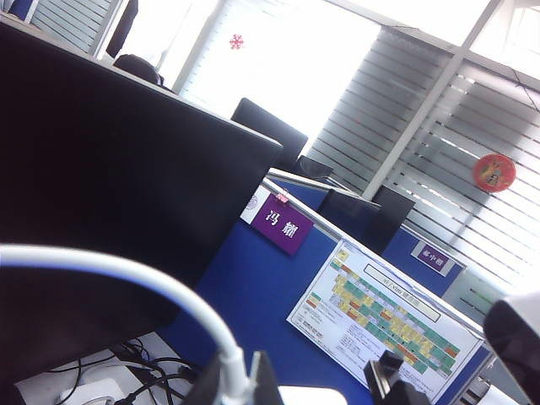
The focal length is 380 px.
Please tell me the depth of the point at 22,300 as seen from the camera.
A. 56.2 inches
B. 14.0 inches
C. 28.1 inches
B
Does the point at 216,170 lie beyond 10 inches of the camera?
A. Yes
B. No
A
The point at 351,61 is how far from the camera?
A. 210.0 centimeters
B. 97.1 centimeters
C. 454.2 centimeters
A
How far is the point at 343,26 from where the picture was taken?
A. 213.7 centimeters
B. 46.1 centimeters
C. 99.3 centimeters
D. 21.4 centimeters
A
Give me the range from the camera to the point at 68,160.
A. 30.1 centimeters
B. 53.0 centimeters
A
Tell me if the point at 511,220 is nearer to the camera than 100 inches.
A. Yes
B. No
A
